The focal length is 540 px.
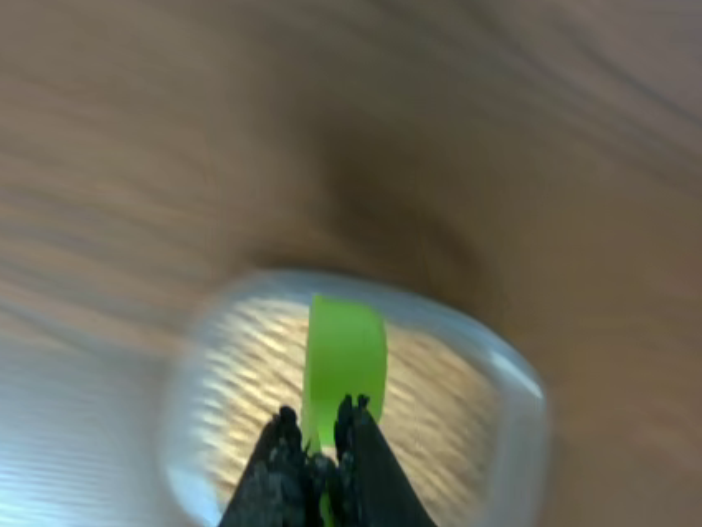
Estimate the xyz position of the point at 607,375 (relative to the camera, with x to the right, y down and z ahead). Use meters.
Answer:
(0.169, 0.075, 0.371)

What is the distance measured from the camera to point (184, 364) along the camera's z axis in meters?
0.281

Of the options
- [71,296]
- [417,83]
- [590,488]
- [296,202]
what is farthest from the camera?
[590,488]

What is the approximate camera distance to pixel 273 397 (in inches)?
9.42

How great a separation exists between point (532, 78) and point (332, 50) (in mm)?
139

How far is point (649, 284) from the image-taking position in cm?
38.8

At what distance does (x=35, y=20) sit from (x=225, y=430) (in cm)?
23.1

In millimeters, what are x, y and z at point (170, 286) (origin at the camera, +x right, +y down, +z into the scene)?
(-97, 12, 281)

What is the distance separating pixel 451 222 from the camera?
0.339 m

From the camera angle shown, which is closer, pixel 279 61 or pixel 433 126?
pixel 279 61

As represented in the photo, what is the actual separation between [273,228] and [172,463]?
0.454ft

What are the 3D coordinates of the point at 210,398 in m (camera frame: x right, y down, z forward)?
(-0.059, 0.057, 0.219)

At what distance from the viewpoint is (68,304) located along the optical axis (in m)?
0.264

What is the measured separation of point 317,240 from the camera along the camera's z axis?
31.0 centimetres

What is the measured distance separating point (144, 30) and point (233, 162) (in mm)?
86

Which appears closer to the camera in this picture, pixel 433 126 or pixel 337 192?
pixel 337 192

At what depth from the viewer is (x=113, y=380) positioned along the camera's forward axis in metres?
0.269

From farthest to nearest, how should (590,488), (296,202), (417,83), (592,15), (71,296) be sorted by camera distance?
1. (592,15)
2. (590,488)
3. (417,83)
4. (296,202)
5. (71,296)

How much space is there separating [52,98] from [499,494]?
0.302 meters

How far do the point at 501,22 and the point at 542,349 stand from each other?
21.5cm

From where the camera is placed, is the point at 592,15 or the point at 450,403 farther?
the point at 592,15

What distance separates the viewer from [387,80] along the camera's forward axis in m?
0.332

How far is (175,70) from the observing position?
0.949 ft
